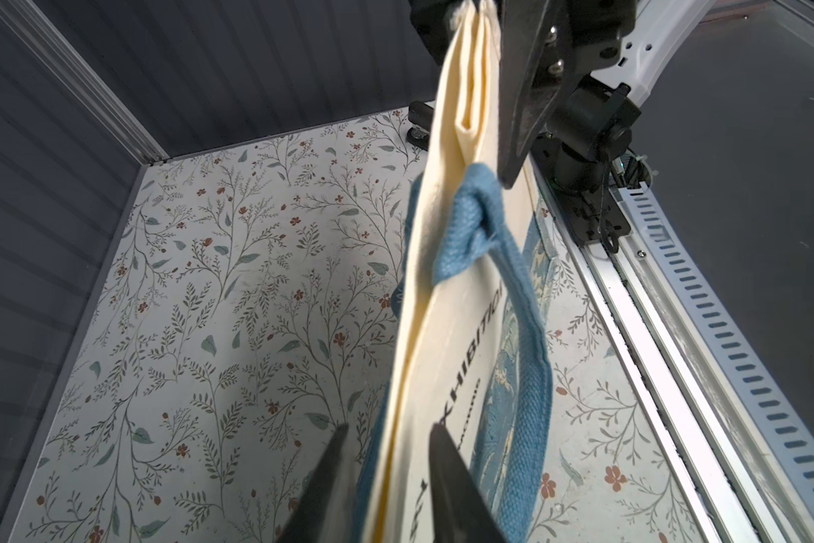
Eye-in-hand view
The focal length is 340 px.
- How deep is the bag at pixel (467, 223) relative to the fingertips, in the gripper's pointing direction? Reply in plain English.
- Projected onto the approach axis, the distance from the fingertips to the bag at pixel (467, 223) comes to 0.030 m.
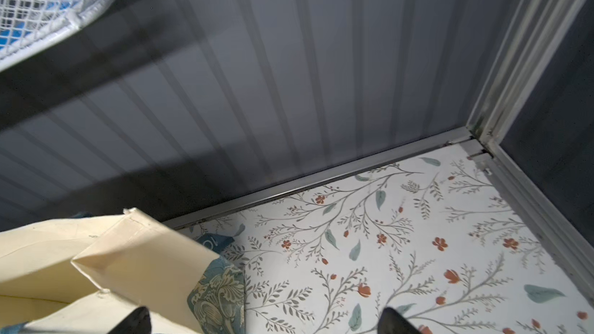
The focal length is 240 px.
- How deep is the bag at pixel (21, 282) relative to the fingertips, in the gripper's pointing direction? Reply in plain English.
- Projected onto the approach axis, the distance from the fingertips to the bag at pixel (21, 282) comes to 0.175 m.
